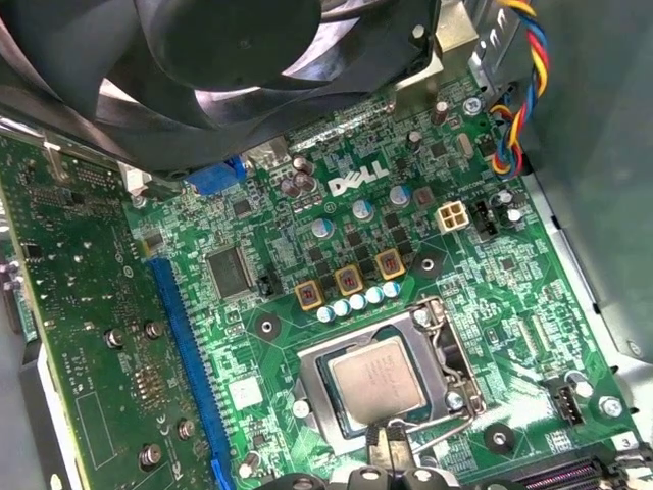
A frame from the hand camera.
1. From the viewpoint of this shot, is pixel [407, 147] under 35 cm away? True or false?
true
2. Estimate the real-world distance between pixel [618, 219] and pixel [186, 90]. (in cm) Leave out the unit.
14.0
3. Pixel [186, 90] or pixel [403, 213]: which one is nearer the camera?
pixel [186, 90]
